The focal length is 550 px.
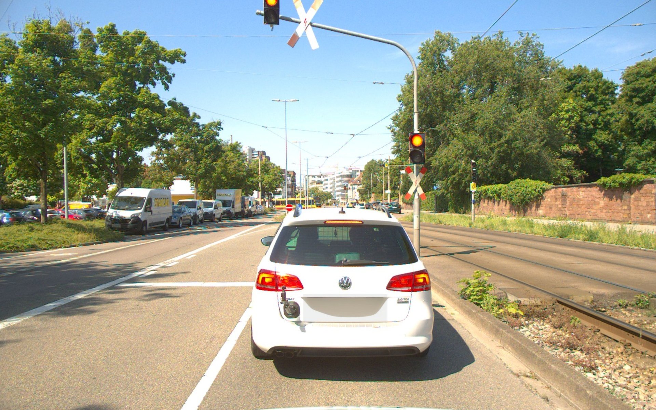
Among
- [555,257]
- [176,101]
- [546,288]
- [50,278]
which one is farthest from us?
[176,101]

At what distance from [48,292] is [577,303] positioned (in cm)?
846

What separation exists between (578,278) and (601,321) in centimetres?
292

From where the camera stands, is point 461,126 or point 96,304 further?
point 461,126

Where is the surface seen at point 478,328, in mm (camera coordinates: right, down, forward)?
(1765, 1470, 6714)

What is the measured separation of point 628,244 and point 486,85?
4019cm

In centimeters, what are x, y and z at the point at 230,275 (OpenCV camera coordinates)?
(-216, 147, 1156)

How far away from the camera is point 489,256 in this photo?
1374 cm

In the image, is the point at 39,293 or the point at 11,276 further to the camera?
the point at 11,276

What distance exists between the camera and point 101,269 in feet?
42.7

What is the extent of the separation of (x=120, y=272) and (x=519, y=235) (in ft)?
50.1

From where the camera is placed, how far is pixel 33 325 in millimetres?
6899

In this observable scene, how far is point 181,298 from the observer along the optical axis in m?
8.82

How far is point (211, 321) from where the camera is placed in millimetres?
7044

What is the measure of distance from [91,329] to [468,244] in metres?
13.0

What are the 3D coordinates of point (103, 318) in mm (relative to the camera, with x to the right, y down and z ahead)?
(-3002, 1461, 7211)

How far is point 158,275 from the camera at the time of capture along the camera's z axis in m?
11.6

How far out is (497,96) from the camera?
178 feet

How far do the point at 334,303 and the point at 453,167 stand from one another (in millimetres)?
49195

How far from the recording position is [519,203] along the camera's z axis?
40.5 meters

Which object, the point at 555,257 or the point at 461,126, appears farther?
the point at 461,126

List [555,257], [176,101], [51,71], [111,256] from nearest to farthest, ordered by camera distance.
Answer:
1. [555,257]
2. [111,256]
3. [51,71]
4. [176,101]

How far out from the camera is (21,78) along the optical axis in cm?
2272
